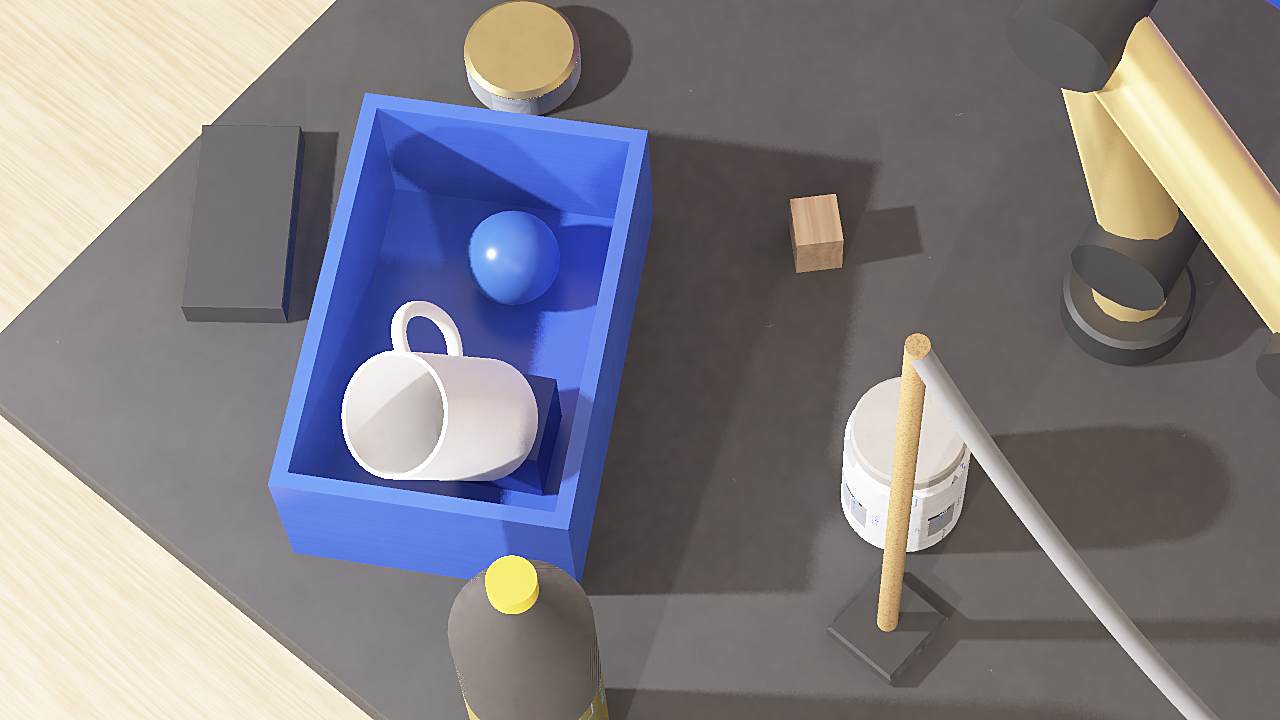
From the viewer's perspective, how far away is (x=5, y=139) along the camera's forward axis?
3.173 m

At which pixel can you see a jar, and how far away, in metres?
(876,464), 1.925 metres

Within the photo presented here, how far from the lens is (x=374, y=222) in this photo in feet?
6.894

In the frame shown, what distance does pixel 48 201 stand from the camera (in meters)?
3.138

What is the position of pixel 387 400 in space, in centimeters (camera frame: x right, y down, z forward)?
(-16.7, 2.7, 195.2)

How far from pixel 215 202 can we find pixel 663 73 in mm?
344

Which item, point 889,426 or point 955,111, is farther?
point 955,111

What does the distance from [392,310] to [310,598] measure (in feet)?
0.733

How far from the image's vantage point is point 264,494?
2.062m

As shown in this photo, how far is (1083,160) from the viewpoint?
191.3cm

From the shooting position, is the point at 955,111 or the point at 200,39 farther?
the point at 200,39

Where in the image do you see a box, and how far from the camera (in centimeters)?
(243, 224), 212.6 centimeters

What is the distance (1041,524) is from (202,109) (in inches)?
67.45

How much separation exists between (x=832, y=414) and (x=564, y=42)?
0.345m

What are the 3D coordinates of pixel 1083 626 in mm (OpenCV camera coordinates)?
(300, 180, 1998)

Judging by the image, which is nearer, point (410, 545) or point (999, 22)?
point (410, 545)

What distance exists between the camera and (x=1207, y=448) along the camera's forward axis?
80.73 inches

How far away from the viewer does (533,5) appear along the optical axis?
2.184m

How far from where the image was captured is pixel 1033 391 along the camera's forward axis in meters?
2.074
